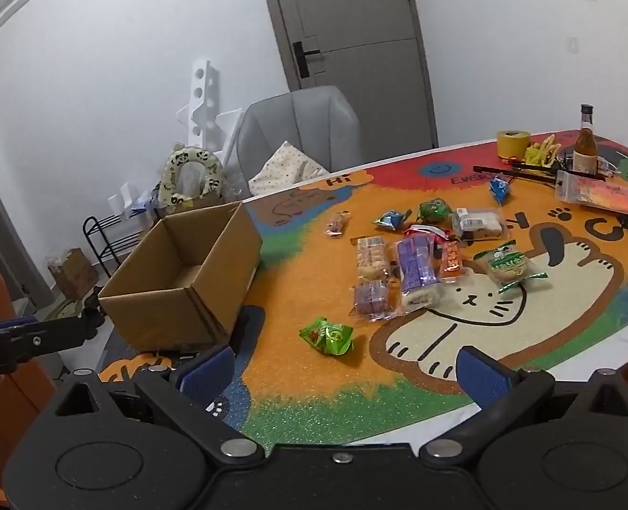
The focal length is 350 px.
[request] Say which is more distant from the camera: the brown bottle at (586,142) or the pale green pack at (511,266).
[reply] the brown bottle
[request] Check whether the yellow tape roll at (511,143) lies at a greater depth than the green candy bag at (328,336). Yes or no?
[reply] yes
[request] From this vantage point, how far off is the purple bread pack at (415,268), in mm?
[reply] 381 mm
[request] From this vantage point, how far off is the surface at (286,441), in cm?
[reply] 27.8 cm
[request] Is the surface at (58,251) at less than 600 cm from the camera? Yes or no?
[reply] yes
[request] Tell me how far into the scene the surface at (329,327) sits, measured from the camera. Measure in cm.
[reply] 34.3 cm
